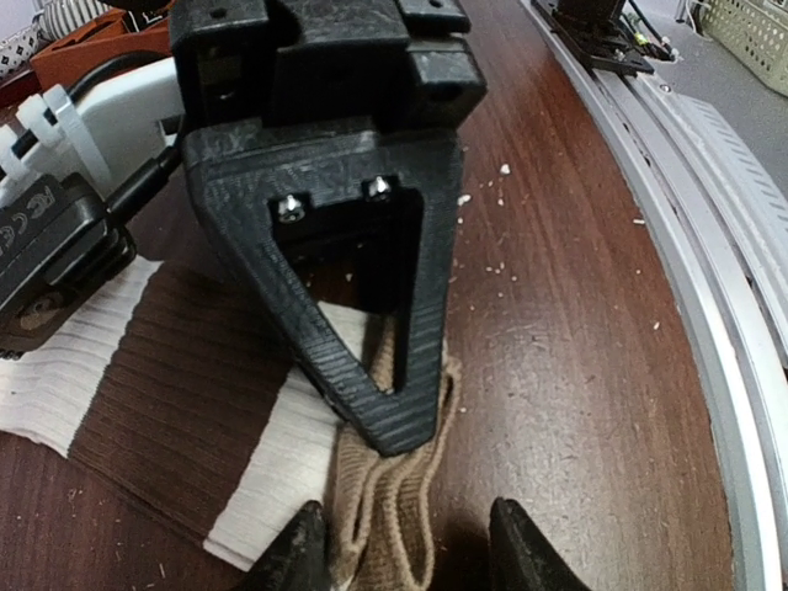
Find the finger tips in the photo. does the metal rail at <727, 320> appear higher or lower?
higher
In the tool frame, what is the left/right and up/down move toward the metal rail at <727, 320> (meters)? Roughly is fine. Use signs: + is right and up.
0.14, 0.02
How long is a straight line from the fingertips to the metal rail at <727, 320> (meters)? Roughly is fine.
0.15
